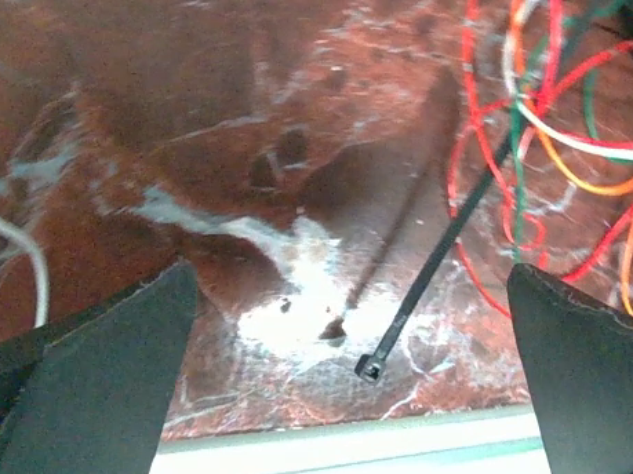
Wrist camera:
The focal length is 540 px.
The surface at (539, 372) and the surface at (545, 22) are thirteen centimetres apart.
In terms of distance to the camera, between the surface at (468, 174) and the surface at (539, 372) the larger belongs to the surface at (468, 174).
The vector from the surface at (95, 441) to the surface at (539, 26) has a length of nineteen centimetres.
Between the surface at (539, 26) and the surface at (95, 441), the one more in the foreground is the surface at (95, 441).
The surface at (504, 252) lies at roughly twenty centimetres from the camera.
The depth of the surface at (523, 233) is twenty-one centimetres.
The surface at (545, 22) appears at a camera distance of nineteen centimetres.
